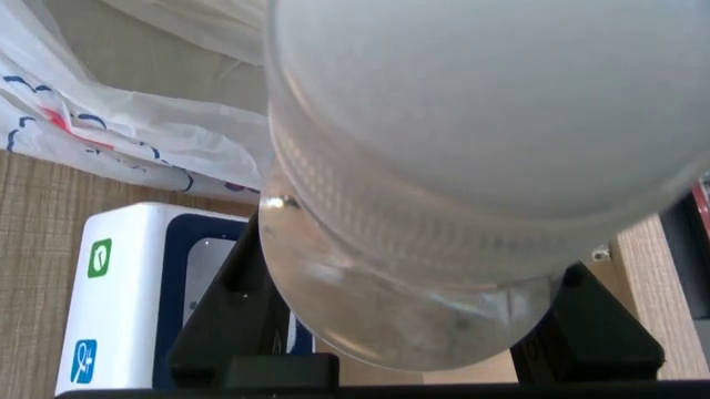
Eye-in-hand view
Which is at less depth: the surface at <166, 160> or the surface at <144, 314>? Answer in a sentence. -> The surface at <144, 314> is the nearer one.
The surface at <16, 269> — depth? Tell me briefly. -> Depth: 16.5 centimetres.
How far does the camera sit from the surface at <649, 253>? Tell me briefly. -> 22.5 centimetres.
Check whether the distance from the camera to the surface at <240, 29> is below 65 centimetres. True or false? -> true
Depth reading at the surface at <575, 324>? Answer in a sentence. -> It's roughly 7.2 centimetres from the lens.
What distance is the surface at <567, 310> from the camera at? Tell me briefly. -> Somewhere near 7.4 centimetres.
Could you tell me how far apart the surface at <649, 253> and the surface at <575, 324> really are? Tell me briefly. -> Straight line: 20.9 centimetres.
